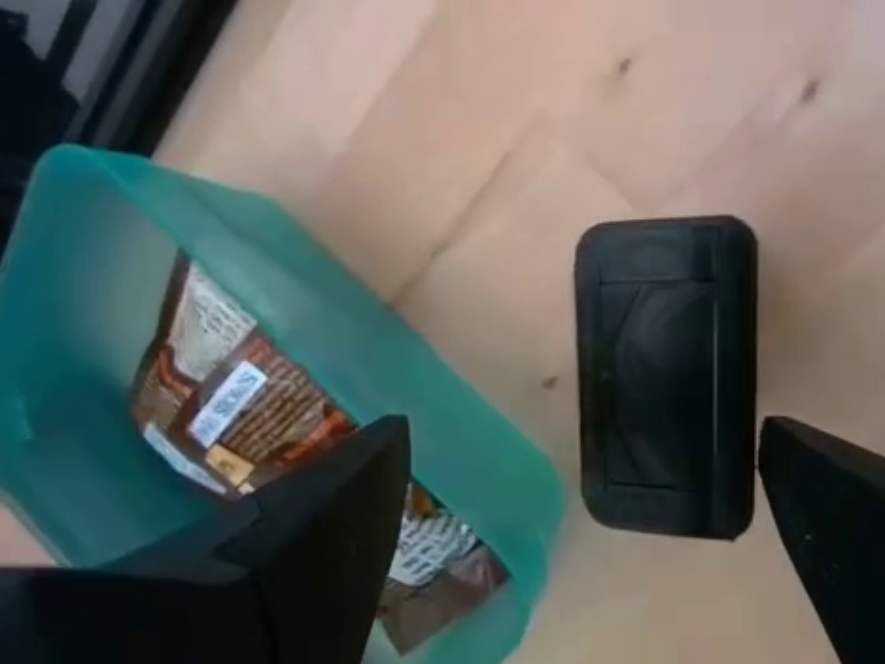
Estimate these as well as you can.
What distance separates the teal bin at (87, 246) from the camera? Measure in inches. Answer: 7.3
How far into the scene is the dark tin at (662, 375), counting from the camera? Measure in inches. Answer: 4.1
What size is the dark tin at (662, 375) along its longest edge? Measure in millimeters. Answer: 54
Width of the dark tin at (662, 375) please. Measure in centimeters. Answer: 3.0
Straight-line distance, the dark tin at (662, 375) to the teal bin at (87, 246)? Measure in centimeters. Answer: 18.2
